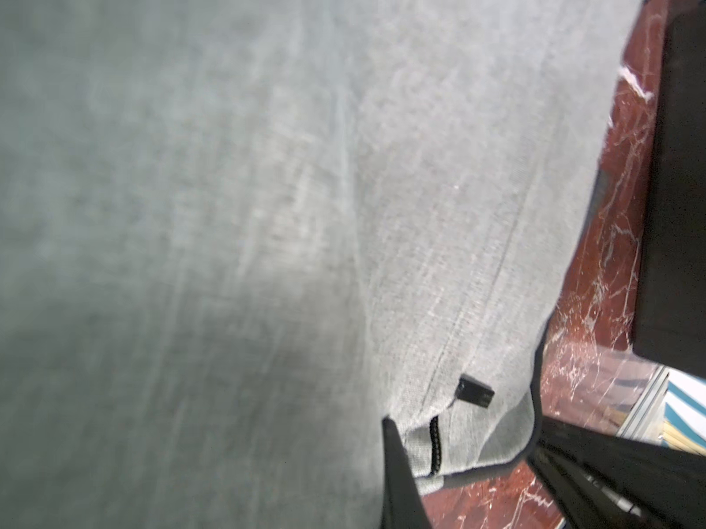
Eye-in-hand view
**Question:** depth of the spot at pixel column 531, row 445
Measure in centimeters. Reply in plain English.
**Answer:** Somewhere near 13.5 centimetres.

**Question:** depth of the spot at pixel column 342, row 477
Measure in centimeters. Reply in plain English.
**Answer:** Somewhere near 7.0 centimetres.

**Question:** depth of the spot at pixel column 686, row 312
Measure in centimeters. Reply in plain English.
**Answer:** Somewhere near 28.1 centimetres.

